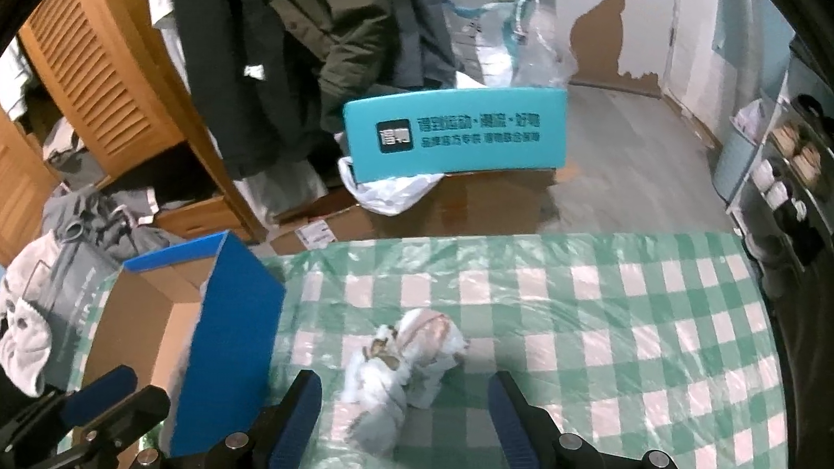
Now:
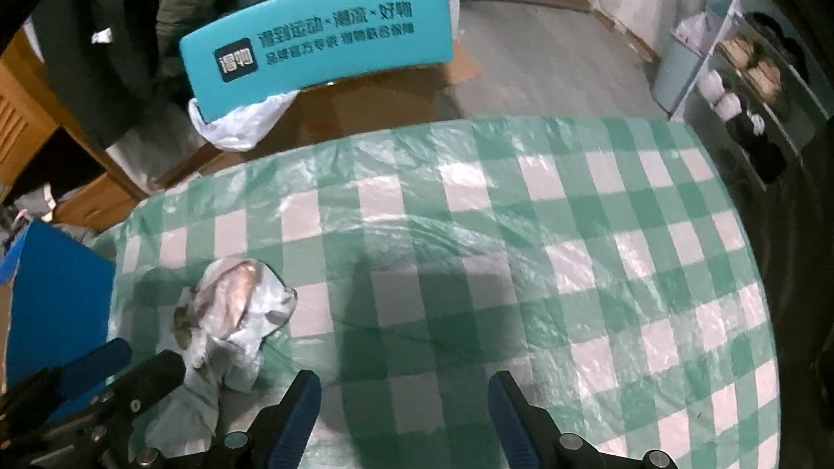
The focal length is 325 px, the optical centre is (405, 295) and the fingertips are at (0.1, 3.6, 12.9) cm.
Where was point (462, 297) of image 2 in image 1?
[579, 358]
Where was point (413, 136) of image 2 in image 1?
[556, 242]
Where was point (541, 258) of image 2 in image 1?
[629, 335]
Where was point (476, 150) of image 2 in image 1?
[595, 257]
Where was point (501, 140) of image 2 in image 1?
[610, 251]
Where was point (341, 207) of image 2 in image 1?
[505, 286]
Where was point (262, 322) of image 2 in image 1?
[449, 360]
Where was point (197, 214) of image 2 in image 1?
[384, 269]
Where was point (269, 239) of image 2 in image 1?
[450, 300]
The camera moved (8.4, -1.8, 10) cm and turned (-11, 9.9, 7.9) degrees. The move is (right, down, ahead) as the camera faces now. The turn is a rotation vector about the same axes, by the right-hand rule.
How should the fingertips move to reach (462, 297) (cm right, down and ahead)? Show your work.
Match in image 1: (579, 358)
Lens distortion: too large to triangulate
Depth ≈ 20.5 cm
Right of the camera = (x - centre x) * depth / focal length = (462 - 405) * 20.5 / 325 = 3.6 cm
Down from the camera = (y - centre y) * depth / focal length = (297 - 295) * 20.5 / 325 = 0.1 cm
From the fingertips = (right, down, depth) - fingertips = (3.6, 0.1, 20.5) - (0.1, 3.6, 12.9) = (3.5, -3.5, 7.6) cm
Would the fingertips close on that exact spot? no
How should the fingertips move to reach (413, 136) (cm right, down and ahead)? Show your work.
Match in image 1: (556, 242)
Lens distortion: too large to triangulate
Depth ≈ 21.8 cm
Right of the camera ≈ 0.6 cm
Down from the camera ≈ -11.7 cm
From the fingertips = (right, down, depth) - fingertips = (0.6, -11.7, 21.8) - (0.1, 3.6, 12.9) = (0.5, -15.3, 8.9) cm
Would the fingertips close on that exact spot? no
